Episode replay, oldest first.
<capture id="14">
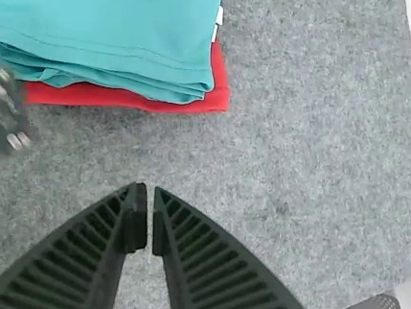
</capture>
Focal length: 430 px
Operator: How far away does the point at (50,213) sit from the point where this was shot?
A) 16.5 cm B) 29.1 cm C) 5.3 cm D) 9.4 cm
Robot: B
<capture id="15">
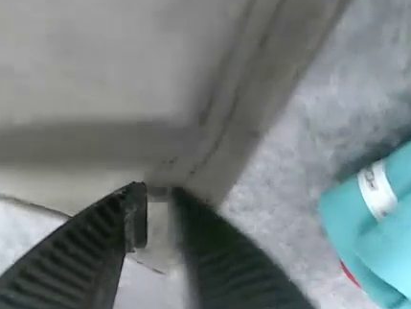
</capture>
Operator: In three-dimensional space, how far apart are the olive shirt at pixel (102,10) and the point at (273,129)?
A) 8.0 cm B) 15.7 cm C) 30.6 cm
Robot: A
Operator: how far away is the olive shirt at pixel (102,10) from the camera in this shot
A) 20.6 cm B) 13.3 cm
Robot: B
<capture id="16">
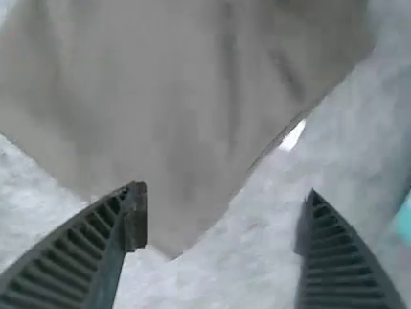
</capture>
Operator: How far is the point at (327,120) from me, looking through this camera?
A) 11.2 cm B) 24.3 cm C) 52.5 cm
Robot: B
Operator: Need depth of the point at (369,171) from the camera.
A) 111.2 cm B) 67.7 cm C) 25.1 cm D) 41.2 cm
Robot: C
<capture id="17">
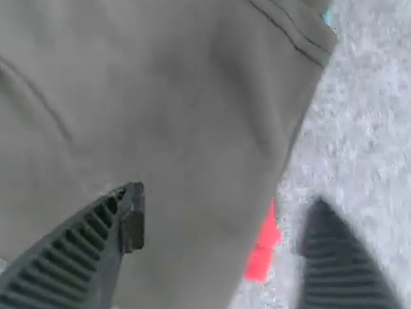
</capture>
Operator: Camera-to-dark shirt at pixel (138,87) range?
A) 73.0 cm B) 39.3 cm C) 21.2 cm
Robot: C
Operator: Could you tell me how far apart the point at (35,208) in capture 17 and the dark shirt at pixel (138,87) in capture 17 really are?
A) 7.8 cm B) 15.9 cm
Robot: A
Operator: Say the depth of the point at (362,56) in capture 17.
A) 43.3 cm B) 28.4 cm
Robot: B
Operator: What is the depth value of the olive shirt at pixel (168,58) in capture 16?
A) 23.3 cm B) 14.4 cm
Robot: A
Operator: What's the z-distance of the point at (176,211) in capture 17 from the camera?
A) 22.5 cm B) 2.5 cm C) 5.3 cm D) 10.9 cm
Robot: A
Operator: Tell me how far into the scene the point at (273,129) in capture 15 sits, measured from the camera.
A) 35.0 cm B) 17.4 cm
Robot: B
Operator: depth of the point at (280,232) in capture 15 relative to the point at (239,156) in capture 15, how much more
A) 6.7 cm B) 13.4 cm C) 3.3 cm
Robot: C
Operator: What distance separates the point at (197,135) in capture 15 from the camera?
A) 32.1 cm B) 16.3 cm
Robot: B
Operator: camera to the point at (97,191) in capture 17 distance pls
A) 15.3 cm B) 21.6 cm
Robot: B
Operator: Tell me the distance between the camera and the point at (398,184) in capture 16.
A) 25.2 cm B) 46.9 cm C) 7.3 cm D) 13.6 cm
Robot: A
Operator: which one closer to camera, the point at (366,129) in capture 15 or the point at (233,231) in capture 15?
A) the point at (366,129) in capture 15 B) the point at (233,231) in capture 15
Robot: B
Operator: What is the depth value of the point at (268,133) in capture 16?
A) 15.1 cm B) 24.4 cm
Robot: B
